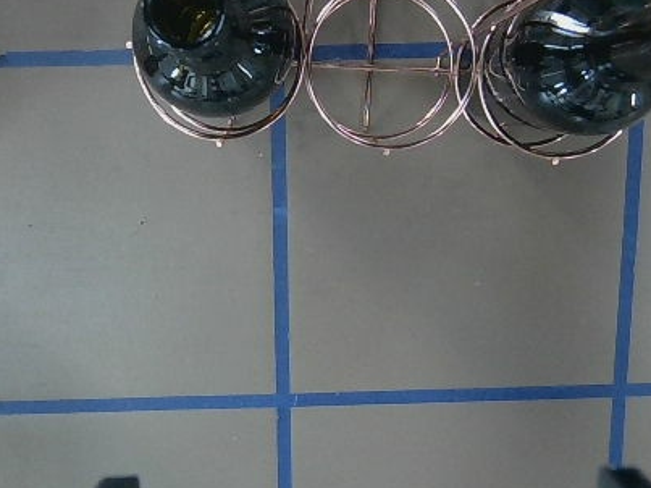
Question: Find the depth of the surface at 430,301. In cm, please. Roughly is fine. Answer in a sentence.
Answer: The range from the camera to the surface at 430,301 is 52 centimeters.

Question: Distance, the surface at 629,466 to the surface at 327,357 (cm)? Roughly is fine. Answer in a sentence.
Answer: The 3D distance between the surface at 629,466 and the surface at 327,357 comes to 24 centimeters.

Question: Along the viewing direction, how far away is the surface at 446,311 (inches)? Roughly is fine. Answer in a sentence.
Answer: The surface at 446,311 appears at a camera distance of 20 inches.

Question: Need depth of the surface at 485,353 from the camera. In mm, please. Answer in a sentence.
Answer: The surface at 485,353 is at a depth of 529 millimeters.

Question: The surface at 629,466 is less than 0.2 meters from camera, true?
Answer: nope

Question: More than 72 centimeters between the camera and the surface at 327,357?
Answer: nope

